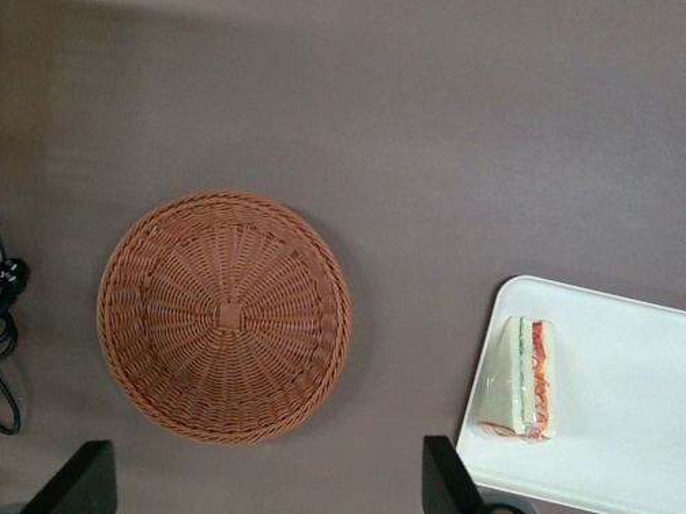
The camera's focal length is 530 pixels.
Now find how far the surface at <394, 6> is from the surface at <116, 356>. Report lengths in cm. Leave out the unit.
47.9
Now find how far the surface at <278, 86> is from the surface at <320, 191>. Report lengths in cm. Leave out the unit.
12.3
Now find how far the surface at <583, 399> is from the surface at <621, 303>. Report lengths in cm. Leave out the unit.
11.7
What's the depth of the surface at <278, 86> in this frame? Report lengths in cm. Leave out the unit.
58.2
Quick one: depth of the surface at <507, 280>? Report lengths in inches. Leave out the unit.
23.5
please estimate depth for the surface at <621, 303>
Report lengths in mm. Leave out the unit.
589
